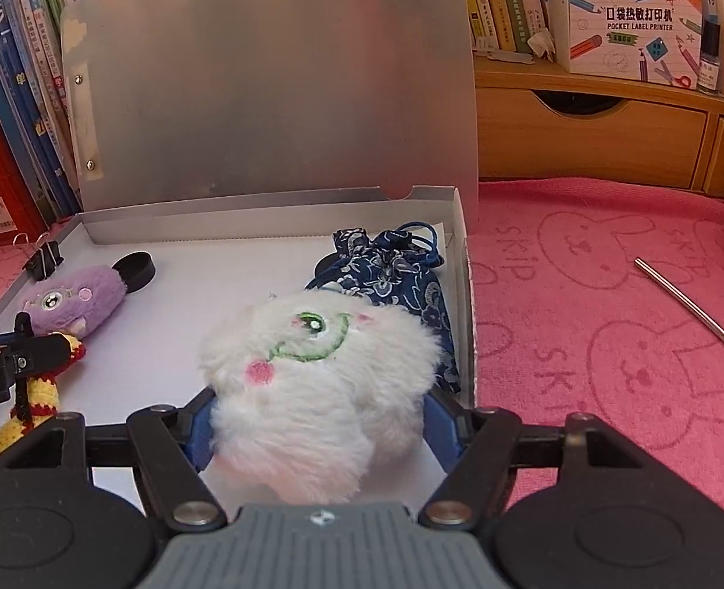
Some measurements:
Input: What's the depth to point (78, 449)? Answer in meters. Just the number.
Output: 0.068
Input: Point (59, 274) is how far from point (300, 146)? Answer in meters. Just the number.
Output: 0.211
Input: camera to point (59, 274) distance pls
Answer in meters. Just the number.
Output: 0.276
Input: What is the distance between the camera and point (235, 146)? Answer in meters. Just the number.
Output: 0.278
